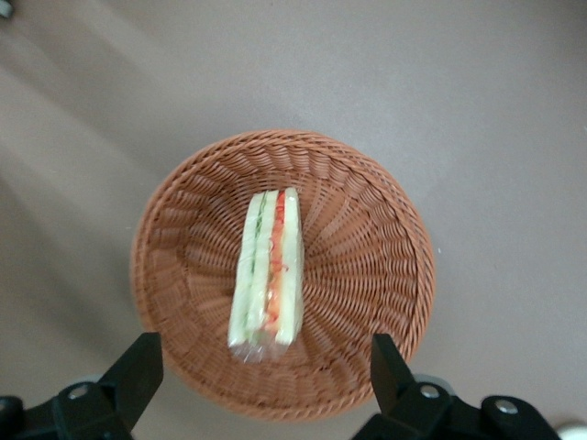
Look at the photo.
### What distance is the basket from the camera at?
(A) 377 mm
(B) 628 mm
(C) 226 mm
A

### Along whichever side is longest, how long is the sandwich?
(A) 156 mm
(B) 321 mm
A

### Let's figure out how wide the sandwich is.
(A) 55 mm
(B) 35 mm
A

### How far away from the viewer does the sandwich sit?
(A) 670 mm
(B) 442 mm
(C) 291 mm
C

